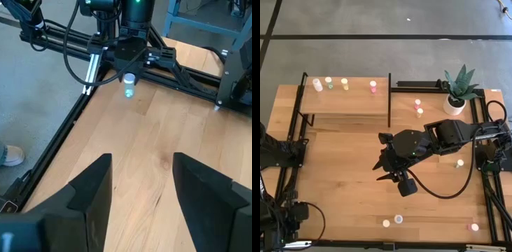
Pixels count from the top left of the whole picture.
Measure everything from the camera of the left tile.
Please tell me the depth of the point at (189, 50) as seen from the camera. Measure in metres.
0.68 metres.
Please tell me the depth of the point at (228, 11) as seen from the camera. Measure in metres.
2.08 metres.
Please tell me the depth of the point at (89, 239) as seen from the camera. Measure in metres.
0.06 metres.
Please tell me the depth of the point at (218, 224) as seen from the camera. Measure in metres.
0.07 metres.
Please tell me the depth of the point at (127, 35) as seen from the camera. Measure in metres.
0.43 metres.
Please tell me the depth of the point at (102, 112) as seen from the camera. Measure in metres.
0.55 metres.
